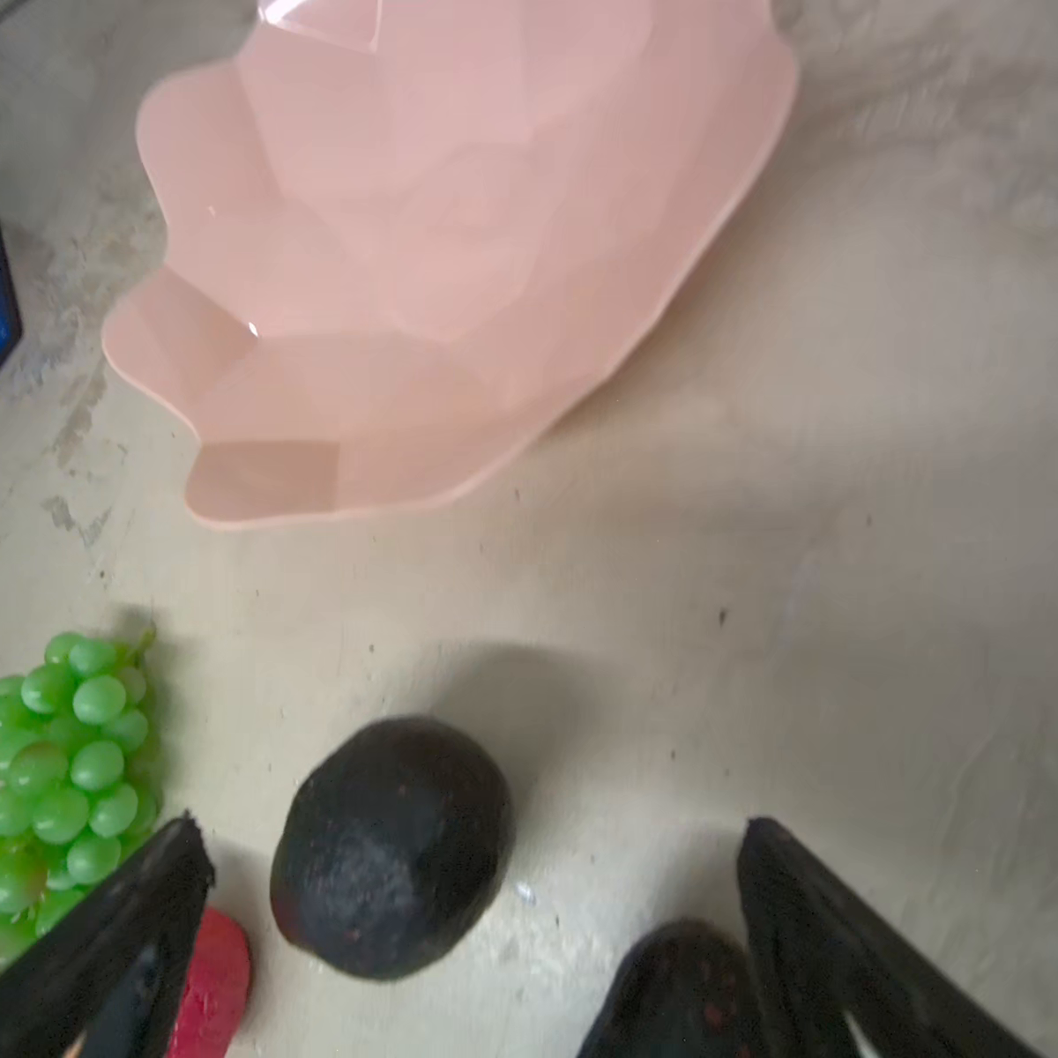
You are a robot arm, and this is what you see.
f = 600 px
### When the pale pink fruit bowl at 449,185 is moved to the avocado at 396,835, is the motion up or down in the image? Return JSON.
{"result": "down"}

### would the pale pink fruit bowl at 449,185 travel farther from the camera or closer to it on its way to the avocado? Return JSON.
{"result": "closer"}

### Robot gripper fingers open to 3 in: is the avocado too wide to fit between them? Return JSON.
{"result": false}

